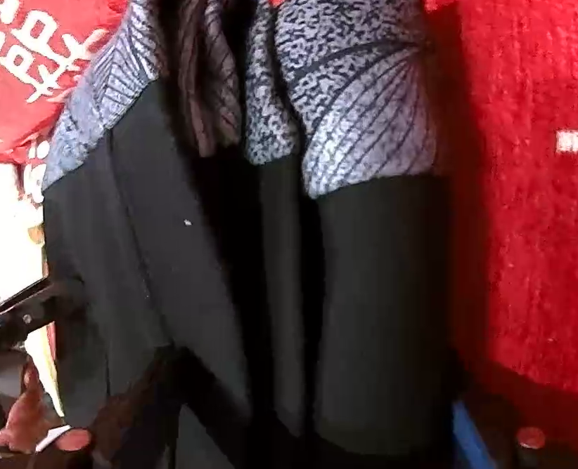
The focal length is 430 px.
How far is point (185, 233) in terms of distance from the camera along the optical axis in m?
0.094

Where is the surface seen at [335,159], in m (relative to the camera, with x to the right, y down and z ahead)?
(0.009, -0.014, 0.082)

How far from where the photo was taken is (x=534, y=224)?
0.095 metres

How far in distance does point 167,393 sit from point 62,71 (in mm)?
263

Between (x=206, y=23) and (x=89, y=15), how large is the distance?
0.151 m

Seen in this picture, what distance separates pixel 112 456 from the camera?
0.070 m

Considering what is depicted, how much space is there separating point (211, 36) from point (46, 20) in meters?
0.196

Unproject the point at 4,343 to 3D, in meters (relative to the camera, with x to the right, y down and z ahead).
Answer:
(-0.166, 0.063, 0.207)

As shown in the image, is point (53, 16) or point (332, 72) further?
point (53, 16)

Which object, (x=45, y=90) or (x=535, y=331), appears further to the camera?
(x=45, y=90)

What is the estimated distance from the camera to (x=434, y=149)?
0.274ft

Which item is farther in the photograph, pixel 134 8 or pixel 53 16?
pixel 53 16

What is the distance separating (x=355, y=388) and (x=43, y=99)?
368mm

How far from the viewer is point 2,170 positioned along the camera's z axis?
1.011m

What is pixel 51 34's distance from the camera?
0.223 m

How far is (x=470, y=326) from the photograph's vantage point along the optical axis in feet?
0.352

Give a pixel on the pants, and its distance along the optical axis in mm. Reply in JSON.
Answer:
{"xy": [242, 298], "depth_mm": 93}

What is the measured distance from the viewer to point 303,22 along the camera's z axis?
0.290 ft
